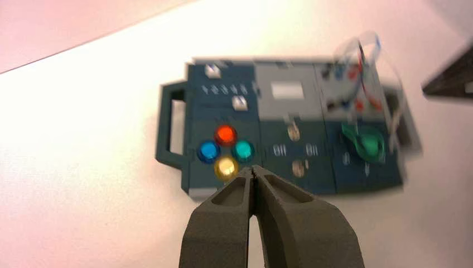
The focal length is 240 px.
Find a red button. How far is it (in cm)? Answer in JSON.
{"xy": [225, 133], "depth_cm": 33.4}
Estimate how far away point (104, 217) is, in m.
0.373
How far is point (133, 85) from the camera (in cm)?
45.7
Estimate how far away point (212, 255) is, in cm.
6.8
